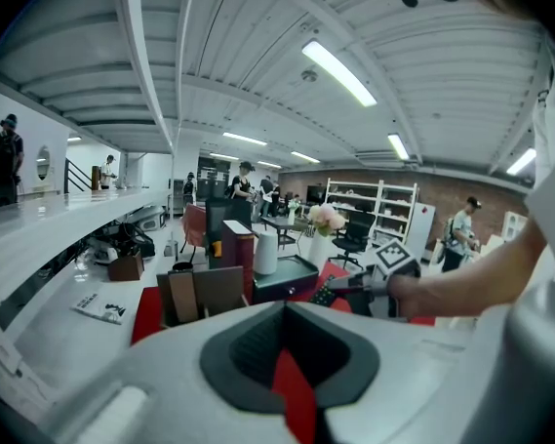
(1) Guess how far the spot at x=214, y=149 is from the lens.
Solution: 468.6 cm
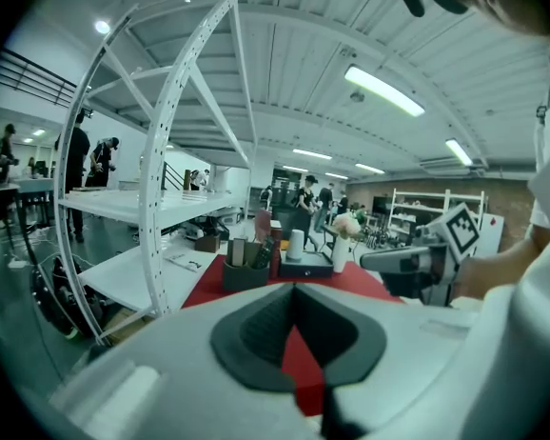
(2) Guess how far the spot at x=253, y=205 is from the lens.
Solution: 538.3 cm
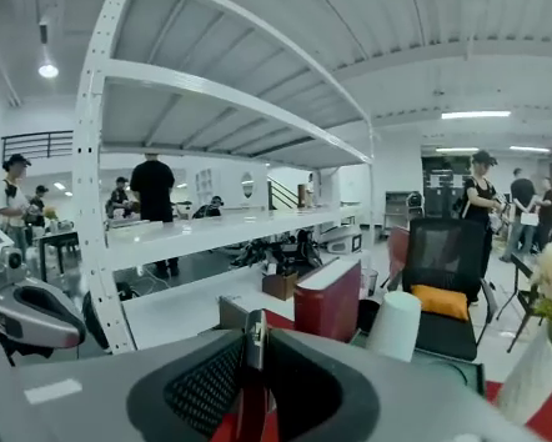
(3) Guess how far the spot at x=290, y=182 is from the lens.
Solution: 540.5 cm
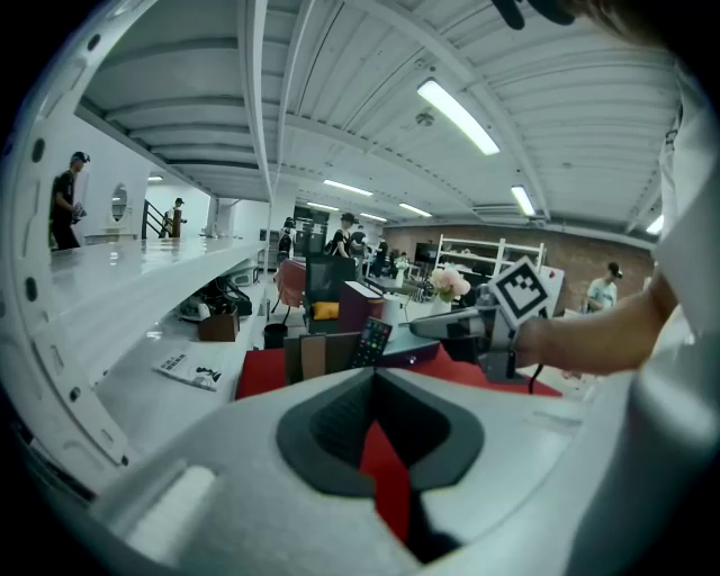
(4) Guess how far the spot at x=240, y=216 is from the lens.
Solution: 381.0 cm
